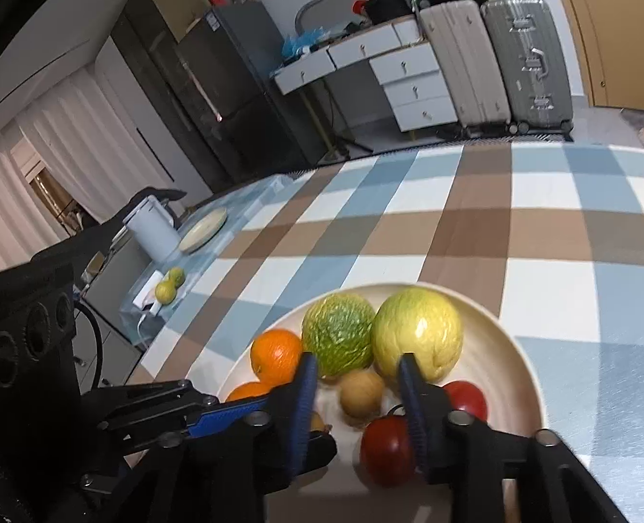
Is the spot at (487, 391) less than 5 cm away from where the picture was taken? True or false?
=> False
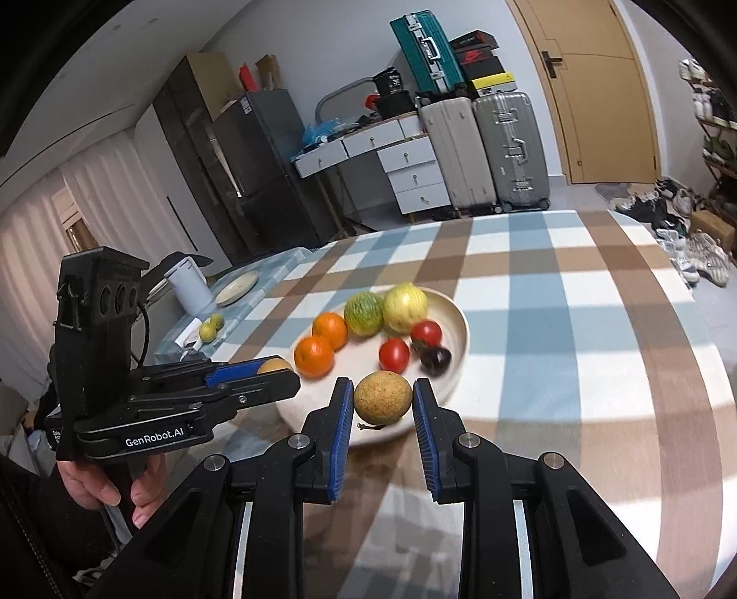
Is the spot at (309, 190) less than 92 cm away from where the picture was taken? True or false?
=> False
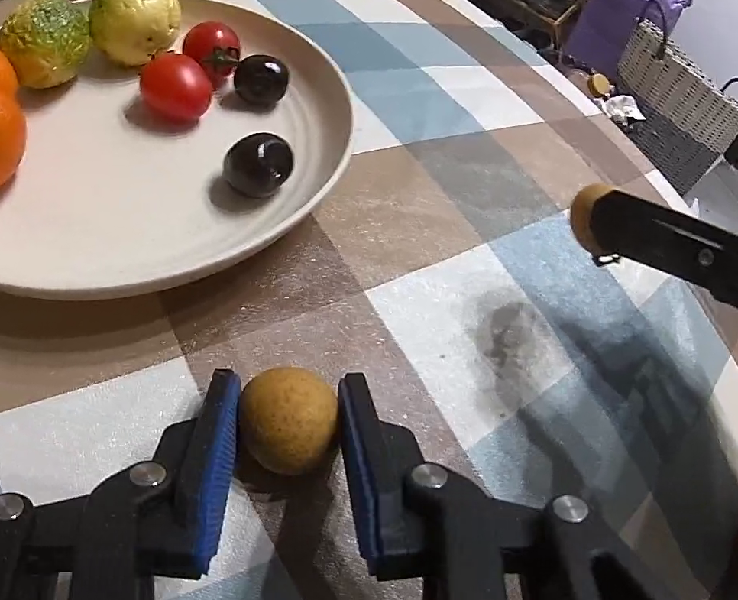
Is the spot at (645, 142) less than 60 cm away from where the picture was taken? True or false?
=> False
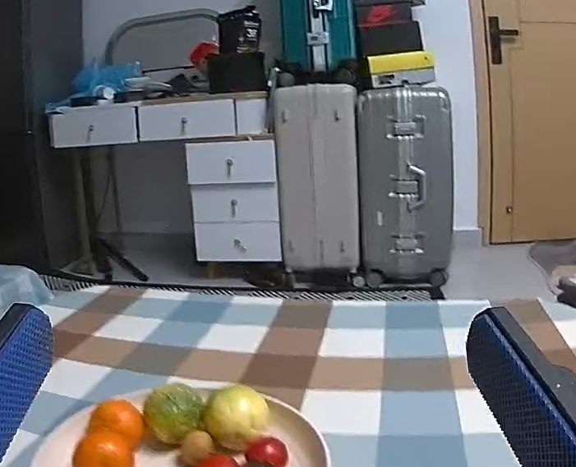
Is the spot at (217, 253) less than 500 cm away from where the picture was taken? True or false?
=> True
